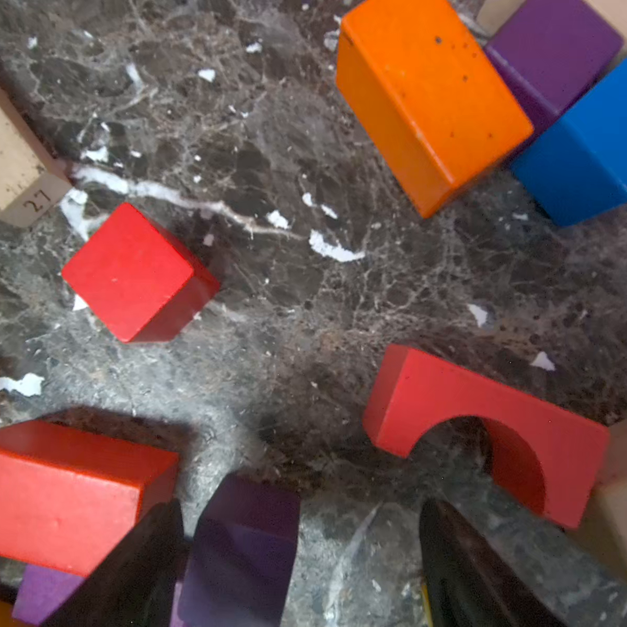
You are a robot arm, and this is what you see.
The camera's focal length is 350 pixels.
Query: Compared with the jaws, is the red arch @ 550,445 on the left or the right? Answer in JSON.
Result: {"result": "right"}
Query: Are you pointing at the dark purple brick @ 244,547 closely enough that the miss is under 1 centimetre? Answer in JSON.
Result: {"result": false}
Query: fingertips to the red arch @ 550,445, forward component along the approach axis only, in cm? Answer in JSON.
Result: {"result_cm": 1.3}
